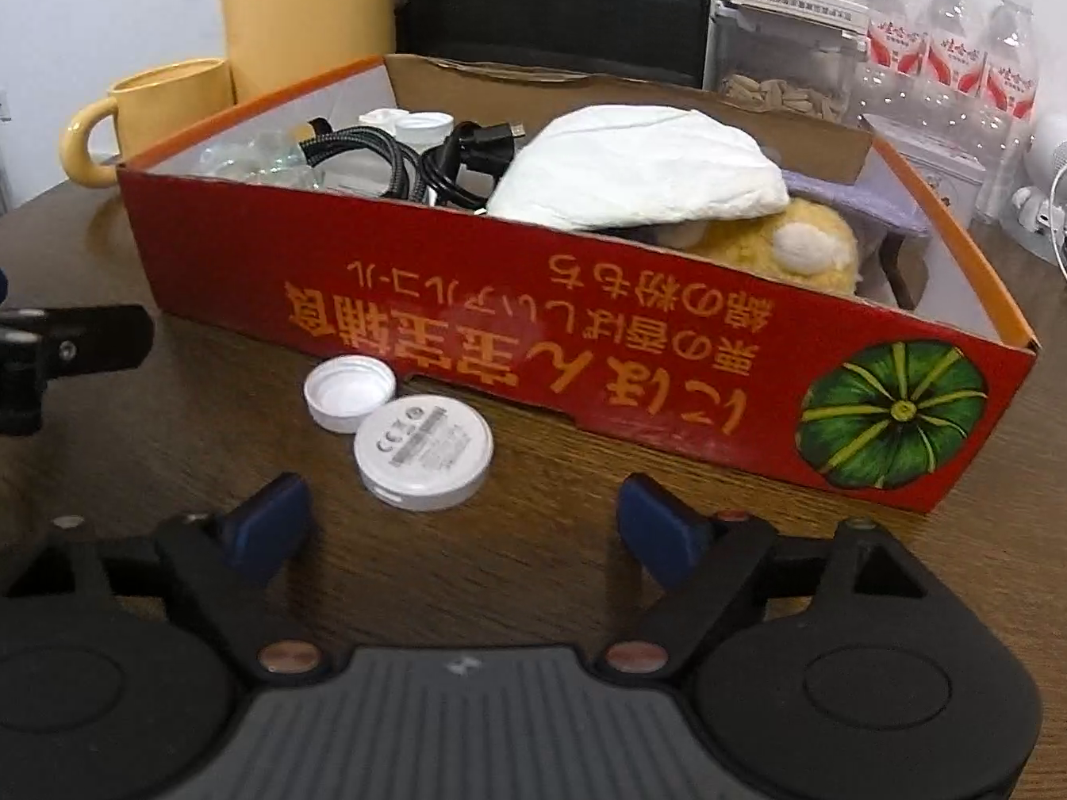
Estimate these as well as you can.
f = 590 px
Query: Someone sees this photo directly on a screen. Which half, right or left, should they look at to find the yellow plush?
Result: Right
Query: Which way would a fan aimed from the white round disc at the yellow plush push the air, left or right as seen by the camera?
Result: Right
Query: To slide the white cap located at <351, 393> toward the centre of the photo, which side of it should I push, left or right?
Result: Left
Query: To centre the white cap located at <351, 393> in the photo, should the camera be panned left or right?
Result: Left
